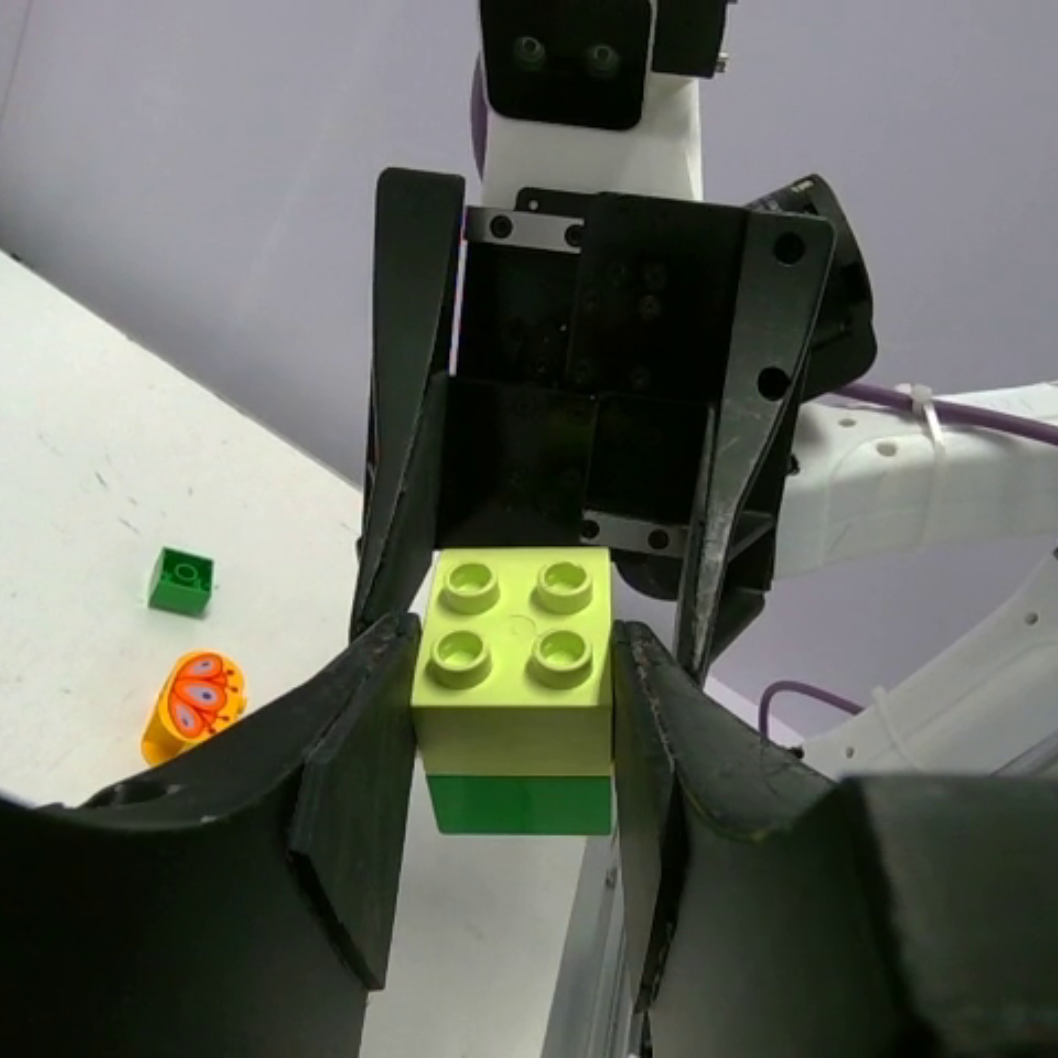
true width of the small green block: 33 mm.
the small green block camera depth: 526 mm.
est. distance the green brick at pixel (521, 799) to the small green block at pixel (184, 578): 434 mm.
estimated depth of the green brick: 151 mm.
